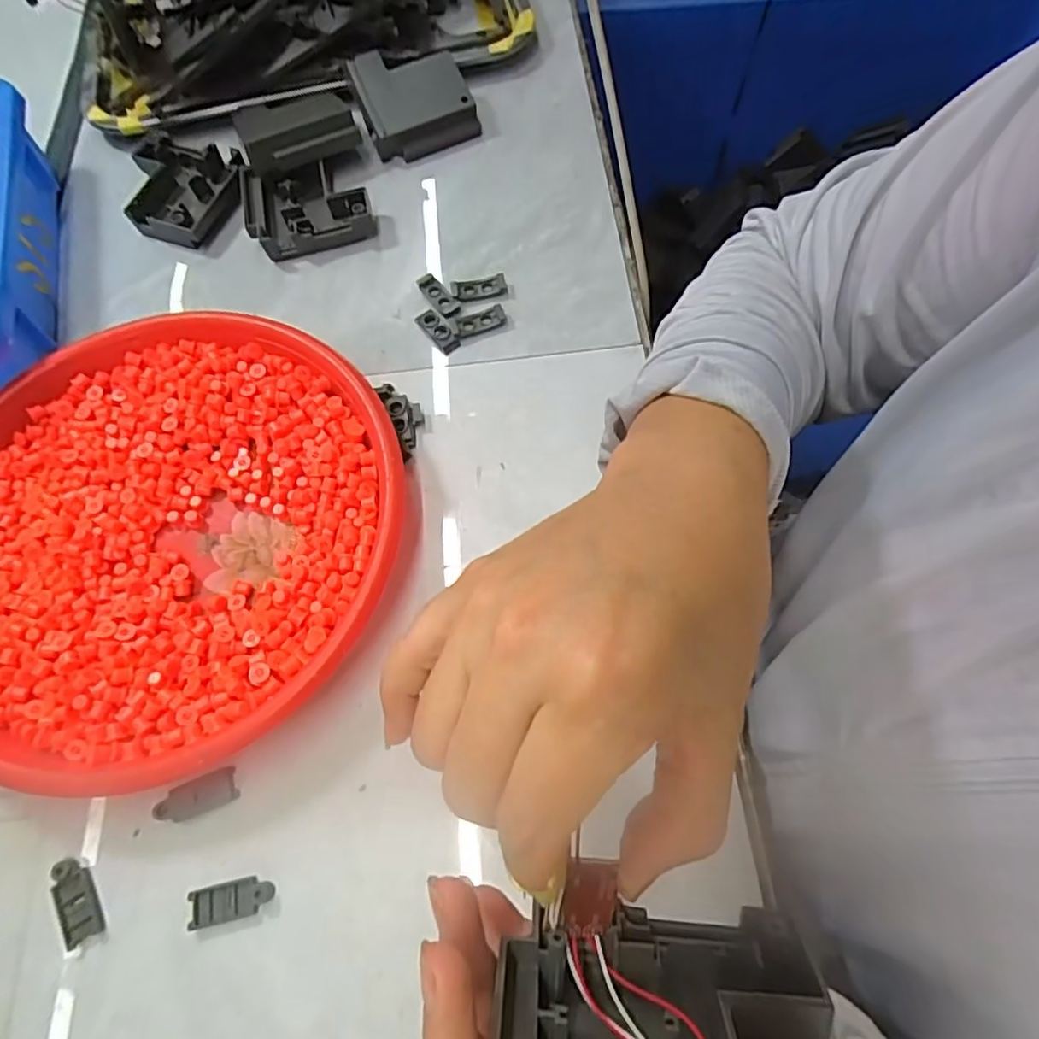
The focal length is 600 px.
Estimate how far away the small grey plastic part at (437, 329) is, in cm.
37.7
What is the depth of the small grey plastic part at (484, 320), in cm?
37.8
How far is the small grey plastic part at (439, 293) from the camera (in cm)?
38.3
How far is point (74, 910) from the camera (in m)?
0.263
